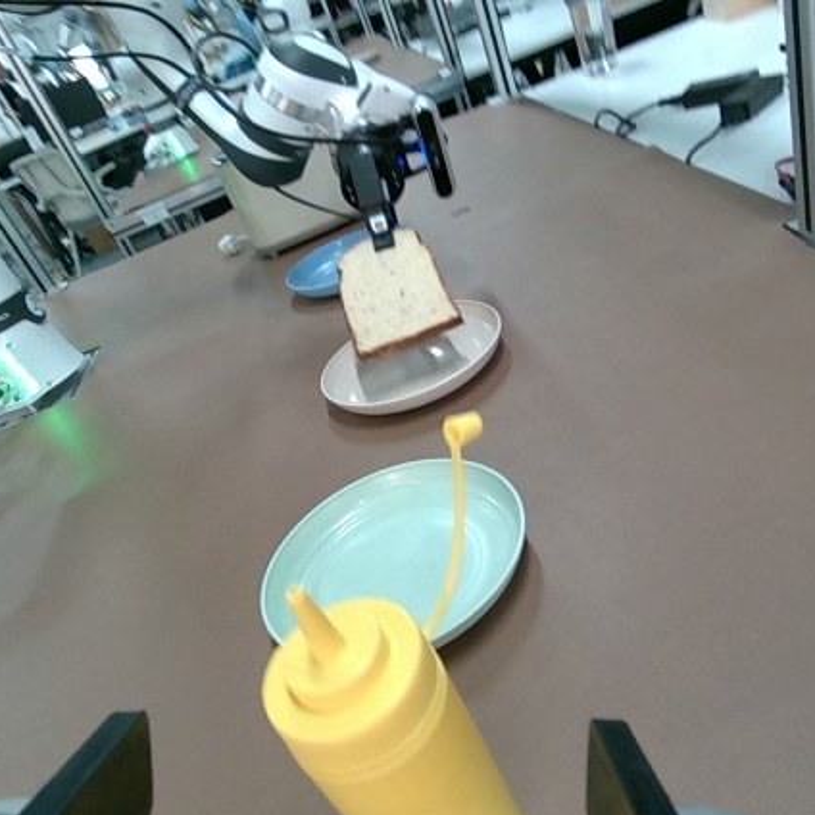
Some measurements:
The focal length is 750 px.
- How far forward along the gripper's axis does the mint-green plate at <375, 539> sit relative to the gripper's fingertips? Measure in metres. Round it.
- approx. 0.40 metres
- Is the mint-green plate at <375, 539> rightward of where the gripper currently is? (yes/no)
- no
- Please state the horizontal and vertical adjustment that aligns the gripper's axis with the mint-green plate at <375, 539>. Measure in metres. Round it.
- left: 0.02 metres; down: 0.04 metres
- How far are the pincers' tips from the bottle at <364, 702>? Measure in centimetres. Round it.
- approx. 8 centimetres
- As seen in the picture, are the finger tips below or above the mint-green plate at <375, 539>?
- below
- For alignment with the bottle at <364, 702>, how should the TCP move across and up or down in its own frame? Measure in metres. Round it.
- left: 0.01 metres; down: 0.03 metres
